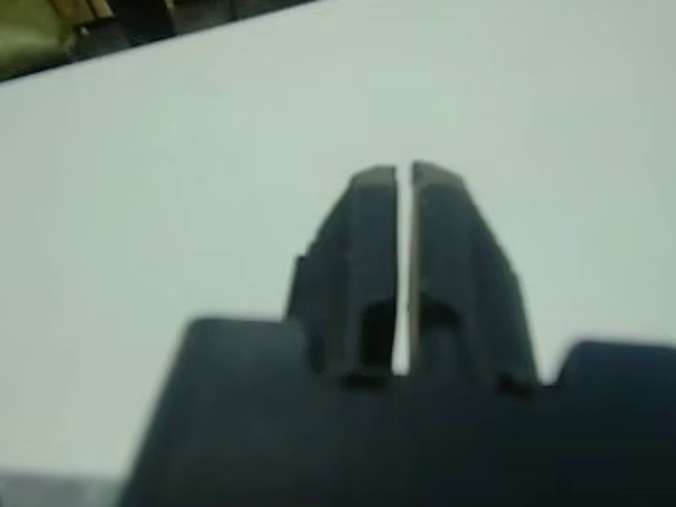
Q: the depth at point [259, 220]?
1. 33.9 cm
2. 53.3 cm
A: 1
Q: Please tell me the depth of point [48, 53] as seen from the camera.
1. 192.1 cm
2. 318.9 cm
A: 1
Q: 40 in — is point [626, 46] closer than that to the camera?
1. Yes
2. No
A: 1
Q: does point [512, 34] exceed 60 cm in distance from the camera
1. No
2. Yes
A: 1
